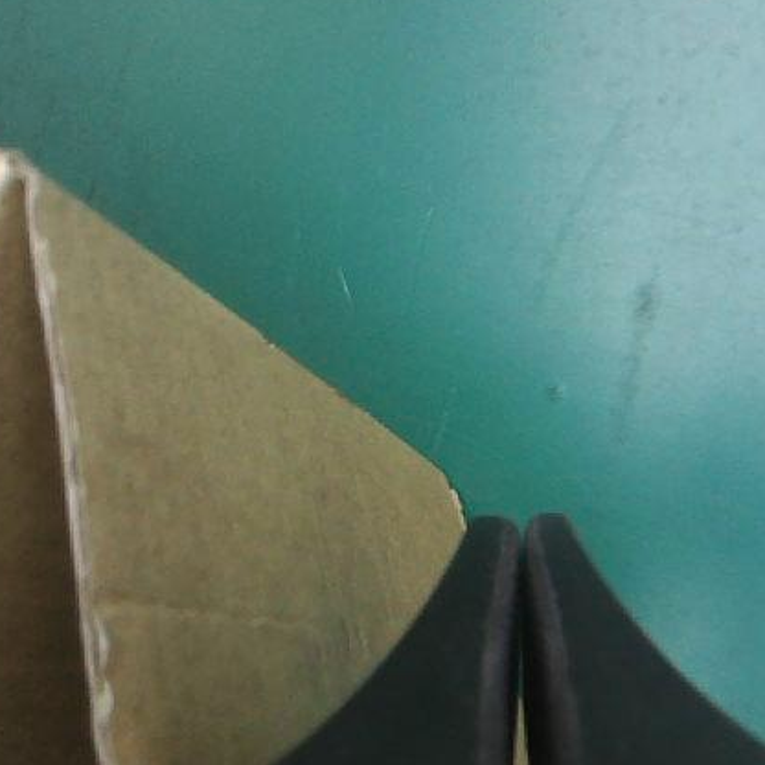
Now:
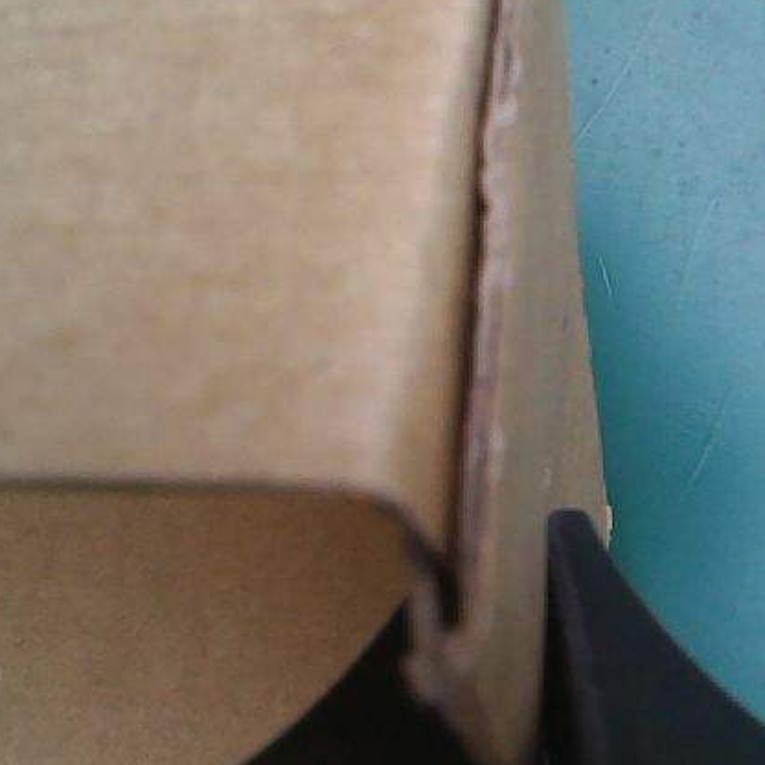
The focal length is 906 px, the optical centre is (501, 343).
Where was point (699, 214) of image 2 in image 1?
[417, 223]
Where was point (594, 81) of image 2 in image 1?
[324, 112]
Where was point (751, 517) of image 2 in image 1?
[474, 499]
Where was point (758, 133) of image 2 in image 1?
[464, 147]
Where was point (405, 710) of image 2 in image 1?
on the gripper
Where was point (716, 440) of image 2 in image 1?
[441, 430]
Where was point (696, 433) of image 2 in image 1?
[423, 424]
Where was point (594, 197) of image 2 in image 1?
[328, 216]
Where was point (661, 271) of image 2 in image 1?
[387, 278]
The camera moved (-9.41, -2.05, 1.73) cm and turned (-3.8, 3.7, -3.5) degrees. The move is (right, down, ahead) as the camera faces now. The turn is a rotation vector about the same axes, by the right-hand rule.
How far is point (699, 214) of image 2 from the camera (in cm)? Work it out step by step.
In image 1: (417, 223)
Lens distortion: small
Without the rotation = (417, 223) rotated by (3.8, -3.7, 3.5) degrees = (366, 153)
Disparity in x = 366 - 699 = -333 px
Pixels from centre = 366 - 501 = -135 px
Depth = (focal length * move right - pixels from centre * move ahead) / disparity = (906 * (-9.41) - (-135) * 1.73) / (-333) = (-8525.46 - (-233.55)) / (-333) = -8291.91 / (-333) = 24.9 cm
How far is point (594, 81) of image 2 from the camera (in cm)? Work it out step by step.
In image 1: (324, 112)
Lens distortion: small
Without the rotation = (324, 112) rotated by (3.8, -3.7, 3.5) degrees = (275, 30)
Disparity in x = 275 - 594 = -319 px
Pixels from centre = 275 - 501 = -226 px
Depth = (focal length * move right - pixels from centre * move ahead) / disparity = (906 * (-9.41) - (-226) * 1.73) / (-319) = (-8525.46 - (-390.98)) / (-319) = -8134.48 / (-319) = 25.5 cm
